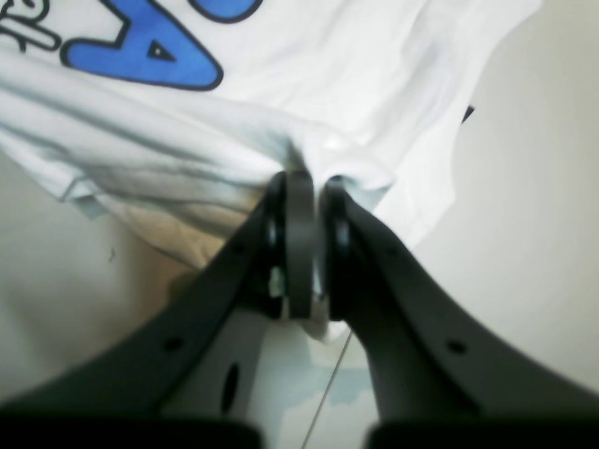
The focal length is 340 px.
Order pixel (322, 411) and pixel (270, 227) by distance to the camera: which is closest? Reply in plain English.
Weighing pixel (322, 411) against pixel (270, 227) for camera distance, the nearer is pixel (270, 227).
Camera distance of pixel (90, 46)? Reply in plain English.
Pixel (90, 46) is at a depth of 0.169 meters.
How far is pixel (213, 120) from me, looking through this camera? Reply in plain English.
The range from the camera to pixel (213, 120) is 0.133 meters.
